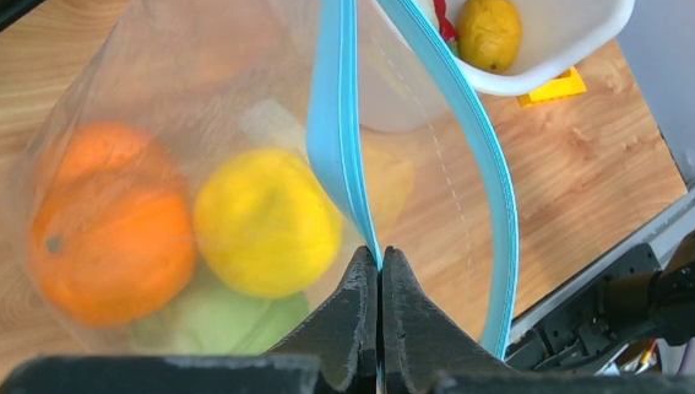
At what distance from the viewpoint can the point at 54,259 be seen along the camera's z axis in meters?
0.240

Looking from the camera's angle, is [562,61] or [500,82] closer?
[500,82]

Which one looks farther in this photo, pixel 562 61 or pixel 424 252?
pixel 424 252

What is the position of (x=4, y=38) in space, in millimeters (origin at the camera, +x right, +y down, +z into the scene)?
(-214, -99, 345)

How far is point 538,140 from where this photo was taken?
539mm

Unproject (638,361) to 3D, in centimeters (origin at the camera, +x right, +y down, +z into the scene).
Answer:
(30.3, 17.2, 52.9)

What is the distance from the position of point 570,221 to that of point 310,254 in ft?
1.219

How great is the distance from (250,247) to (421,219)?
223mm

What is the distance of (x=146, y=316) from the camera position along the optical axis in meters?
0.258

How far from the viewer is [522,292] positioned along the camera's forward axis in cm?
47.6

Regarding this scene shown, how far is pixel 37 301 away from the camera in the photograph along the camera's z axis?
31.6 centimetres

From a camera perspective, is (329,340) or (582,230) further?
(582,230)

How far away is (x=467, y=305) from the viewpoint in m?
0.445

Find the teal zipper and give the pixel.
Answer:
[329,82]

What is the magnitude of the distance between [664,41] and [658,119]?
0.108 meters

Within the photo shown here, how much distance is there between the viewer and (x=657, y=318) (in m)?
0.443

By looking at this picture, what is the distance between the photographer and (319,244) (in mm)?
252

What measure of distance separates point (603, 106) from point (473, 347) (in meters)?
0.612
